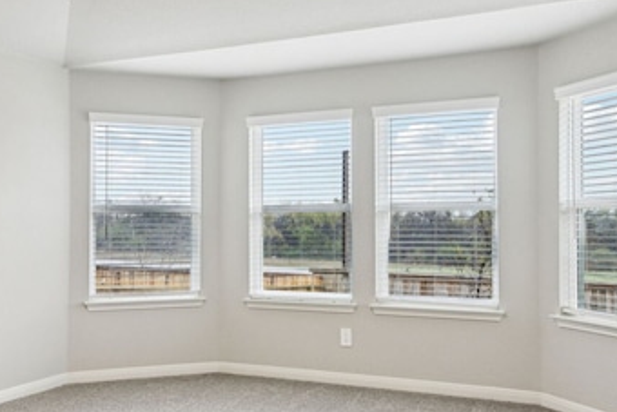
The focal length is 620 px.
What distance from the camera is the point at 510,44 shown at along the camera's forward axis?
171 inches

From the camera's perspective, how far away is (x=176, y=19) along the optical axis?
4067 millimetres

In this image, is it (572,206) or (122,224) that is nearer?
(572,206)

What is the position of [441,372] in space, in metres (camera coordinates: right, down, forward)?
(0.96, 1.22, 4.51)

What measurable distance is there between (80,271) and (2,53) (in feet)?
5.53

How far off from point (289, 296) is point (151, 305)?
43.8 inches

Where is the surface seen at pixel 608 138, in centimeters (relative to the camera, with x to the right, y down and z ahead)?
(183, -40, 392)

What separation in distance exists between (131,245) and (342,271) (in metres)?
1.70

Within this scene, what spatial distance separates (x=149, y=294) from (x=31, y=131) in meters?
1.54

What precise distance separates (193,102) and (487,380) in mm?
3130

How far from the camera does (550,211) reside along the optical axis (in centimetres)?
425

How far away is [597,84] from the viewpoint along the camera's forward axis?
3.91 meters

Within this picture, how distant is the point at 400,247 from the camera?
473 cm

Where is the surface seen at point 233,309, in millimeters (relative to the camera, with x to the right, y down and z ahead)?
(-634, 866, 5109)

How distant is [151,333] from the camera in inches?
193

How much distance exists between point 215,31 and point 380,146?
149 cm

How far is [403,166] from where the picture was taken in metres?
4.73

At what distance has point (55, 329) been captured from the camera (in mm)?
4634

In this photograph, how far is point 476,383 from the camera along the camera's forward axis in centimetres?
442

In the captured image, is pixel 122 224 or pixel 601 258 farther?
pixel 122 224
